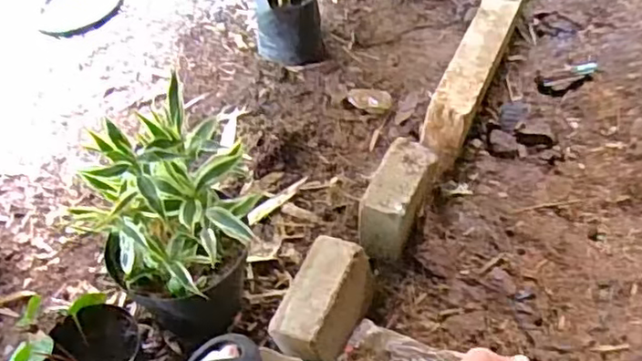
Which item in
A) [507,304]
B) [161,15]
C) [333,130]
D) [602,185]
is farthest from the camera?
[161,15]

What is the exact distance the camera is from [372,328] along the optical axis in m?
0.974

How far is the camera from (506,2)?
4.490 ft

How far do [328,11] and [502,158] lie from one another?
25.26 inches

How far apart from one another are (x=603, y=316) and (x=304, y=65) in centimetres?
85.6

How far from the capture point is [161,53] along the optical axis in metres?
1.501

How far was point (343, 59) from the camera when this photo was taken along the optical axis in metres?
1.517

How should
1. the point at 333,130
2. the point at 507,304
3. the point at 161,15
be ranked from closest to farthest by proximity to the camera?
the point at 507,304 < the point at 333,130 < the point at 161,15

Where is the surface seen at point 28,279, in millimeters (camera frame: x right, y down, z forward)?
(-533, 180, 1129)

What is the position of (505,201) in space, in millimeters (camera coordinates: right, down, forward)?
(356, 40, 1194)

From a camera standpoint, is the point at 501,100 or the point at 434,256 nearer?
the point at 434,256

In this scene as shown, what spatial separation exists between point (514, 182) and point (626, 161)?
242 millimetres

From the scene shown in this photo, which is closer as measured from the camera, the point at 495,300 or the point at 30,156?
the point at 495,300

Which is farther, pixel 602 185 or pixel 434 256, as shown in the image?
pixel 602 185

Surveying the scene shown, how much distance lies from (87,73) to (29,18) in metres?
0.298

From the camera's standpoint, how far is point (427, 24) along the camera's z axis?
160.0 cm

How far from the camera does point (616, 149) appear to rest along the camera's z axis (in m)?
1.282

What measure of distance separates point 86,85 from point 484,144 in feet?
3.046

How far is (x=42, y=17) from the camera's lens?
1.640 meters

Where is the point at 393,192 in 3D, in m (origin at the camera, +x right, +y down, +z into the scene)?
(0.120, 0.020, 1.027)

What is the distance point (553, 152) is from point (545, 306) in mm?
368

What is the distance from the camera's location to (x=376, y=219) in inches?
40.42

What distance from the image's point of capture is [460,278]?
3.554 feet
